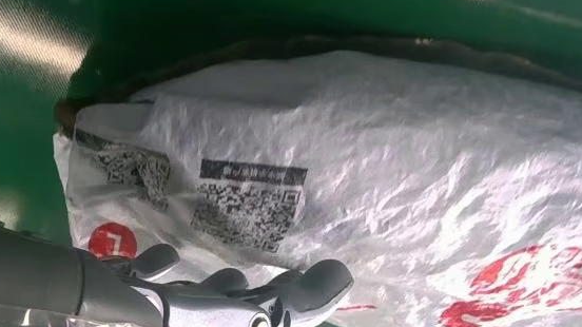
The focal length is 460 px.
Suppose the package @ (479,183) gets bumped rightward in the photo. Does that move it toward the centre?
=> no
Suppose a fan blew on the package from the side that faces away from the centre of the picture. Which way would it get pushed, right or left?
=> left
